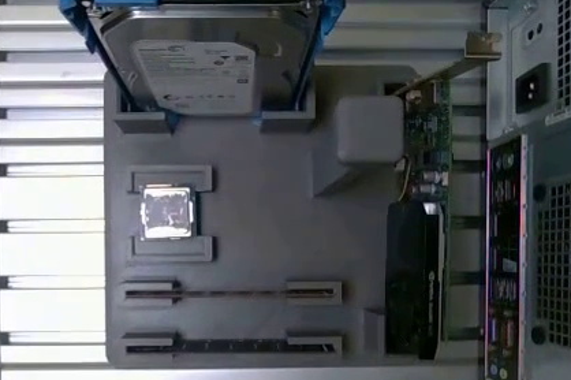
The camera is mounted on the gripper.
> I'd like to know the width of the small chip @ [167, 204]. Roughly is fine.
around 4 centimetres
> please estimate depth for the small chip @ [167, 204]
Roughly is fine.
around 36 centimetres
